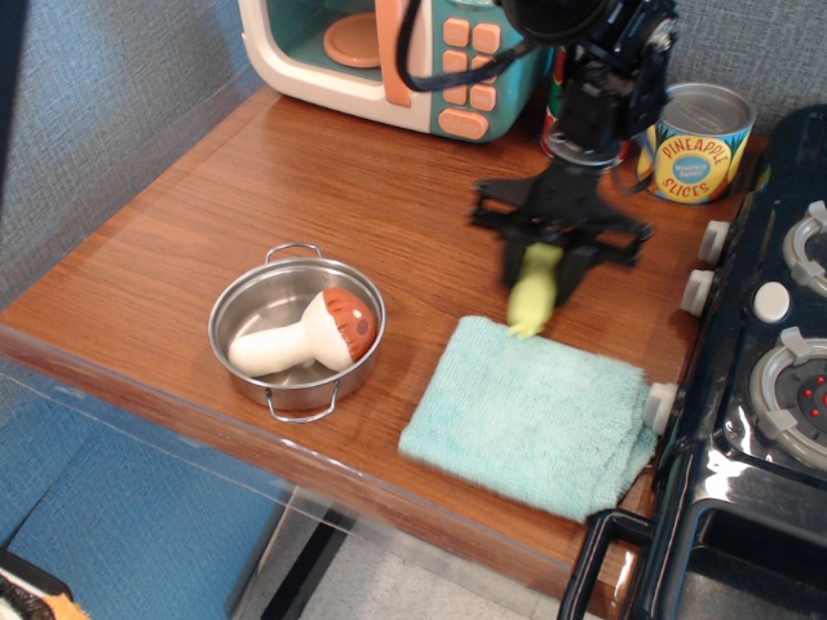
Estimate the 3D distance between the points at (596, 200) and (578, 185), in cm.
3.7
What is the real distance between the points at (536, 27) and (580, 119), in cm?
10.2
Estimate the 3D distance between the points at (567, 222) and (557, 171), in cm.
3.3
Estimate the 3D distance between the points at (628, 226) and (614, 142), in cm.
5.5
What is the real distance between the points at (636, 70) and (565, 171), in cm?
6.1
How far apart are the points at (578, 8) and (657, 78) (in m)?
0.100
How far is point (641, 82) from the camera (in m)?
0.363
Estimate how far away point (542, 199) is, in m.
0.432
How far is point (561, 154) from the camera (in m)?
0.403
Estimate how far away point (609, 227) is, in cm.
43.7
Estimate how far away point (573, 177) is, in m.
0.417
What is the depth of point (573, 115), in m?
0.398
